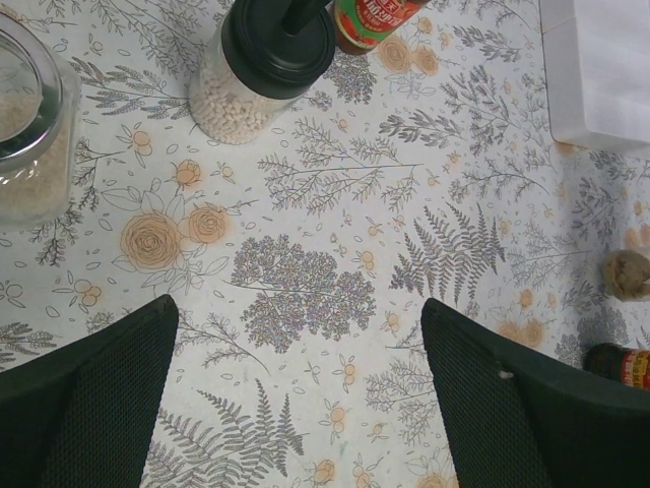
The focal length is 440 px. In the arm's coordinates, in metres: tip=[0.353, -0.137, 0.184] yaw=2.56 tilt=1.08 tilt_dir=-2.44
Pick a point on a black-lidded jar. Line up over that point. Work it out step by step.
Black-lidded jar: at (270, 53)
Spot straight below the gripper: (182, 306)
Error right in the picture: about 0.015 m
Error up in the picture: about 0.133 m
Picture right, in the arm's axes = (cos(yaw), sin(yaw)) = (cos(2.56), sin(2.56)) = (-0.836, 0.549)
Picture up, in the arm's axes = (-sin(yaw), cos(yaw)) = (-0.549, -0.836)
Move = error right * picture right + error up * picture up = 0.015 * (-0.836, 0.549) + 0.133 * (-0.549, -0.836) = (-0.086, -0.103) m
New position = tip + move = (0.353, -0.137) + (-0.086, -0.103) = (0.267, -0.240) m
Distance to move = sqrt((-0.086)^2 + (-0.103)^2) = 0.134 m
Lined up already (within 0.02 m)? 0.134 >= 0.02, so no
